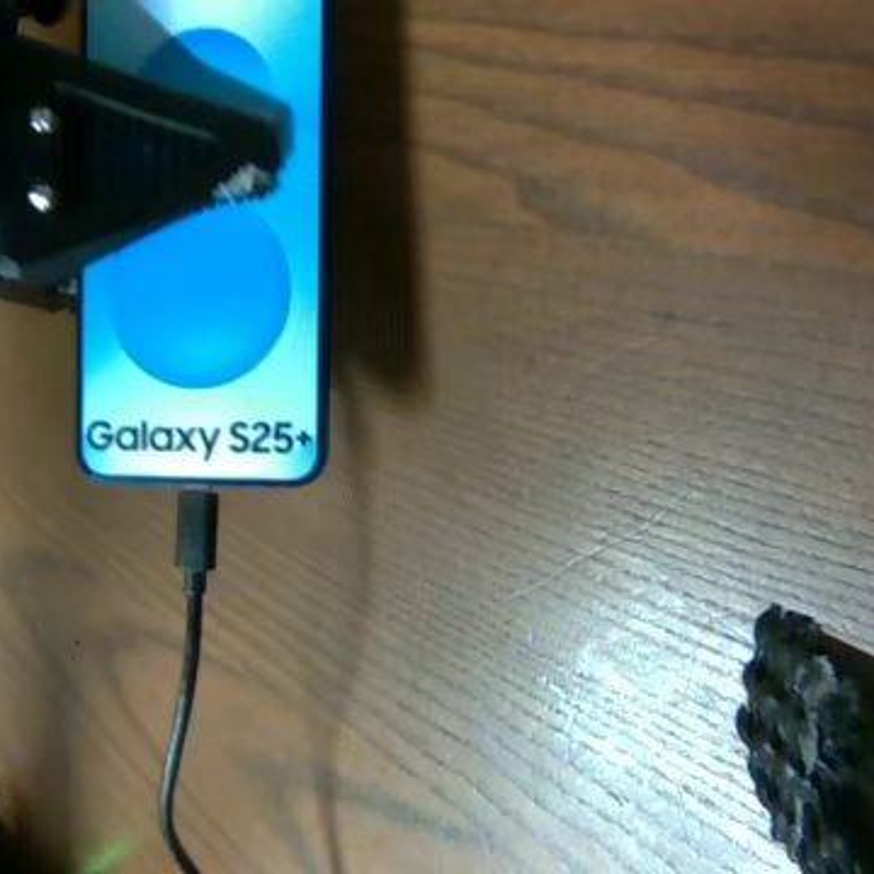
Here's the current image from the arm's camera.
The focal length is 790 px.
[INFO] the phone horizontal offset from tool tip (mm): 37 to the left
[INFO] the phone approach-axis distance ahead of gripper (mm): 148
